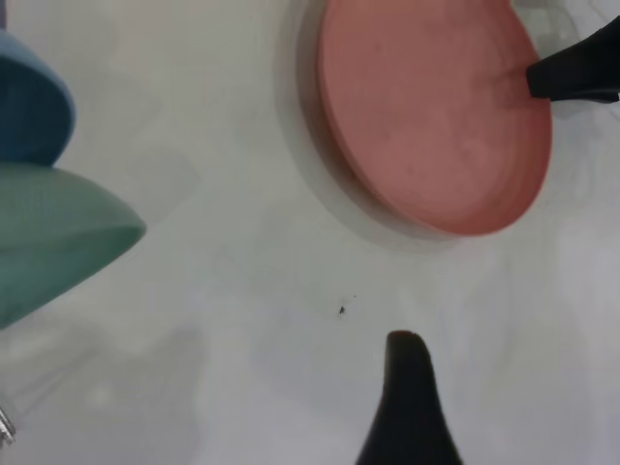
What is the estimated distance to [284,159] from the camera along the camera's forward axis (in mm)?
344

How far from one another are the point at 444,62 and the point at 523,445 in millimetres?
272

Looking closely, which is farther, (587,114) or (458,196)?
(587,114)

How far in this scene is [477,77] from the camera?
42.8 centimetres

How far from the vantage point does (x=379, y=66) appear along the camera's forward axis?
381 mm

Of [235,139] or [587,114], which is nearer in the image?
[235,139]

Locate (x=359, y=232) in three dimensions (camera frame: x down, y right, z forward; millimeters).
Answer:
(-4, 27, 366)

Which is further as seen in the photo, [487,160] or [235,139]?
[487,160]

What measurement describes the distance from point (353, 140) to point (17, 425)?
228mm

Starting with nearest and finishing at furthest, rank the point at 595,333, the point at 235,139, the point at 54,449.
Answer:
1. the point at 54,449
2. the point at 235,139
3. the point at 595,333

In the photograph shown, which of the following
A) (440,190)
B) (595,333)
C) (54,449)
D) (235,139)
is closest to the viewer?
(54,449)

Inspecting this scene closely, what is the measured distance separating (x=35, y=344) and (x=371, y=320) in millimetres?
185

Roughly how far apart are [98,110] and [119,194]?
0.137ft

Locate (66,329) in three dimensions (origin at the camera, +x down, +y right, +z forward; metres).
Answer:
(0.041, -0.113, 0.270)

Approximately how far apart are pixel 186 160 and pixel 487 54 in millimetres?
248

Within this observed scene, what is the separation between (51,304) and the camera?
26.8cm

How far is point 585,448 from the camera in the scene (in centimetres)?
45.3

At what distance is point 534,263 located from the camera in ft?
1.479

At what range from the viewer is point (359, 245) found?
364mm

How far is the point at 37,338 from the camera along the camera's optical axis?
263 millimetres

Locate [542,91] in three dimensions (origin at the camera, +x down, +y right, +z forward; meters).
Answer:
(-0.109, 0.165, 0.438)

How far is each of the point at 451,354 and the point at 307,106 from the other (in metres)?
0.186

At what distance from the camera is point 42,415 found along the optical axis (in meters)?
0.259
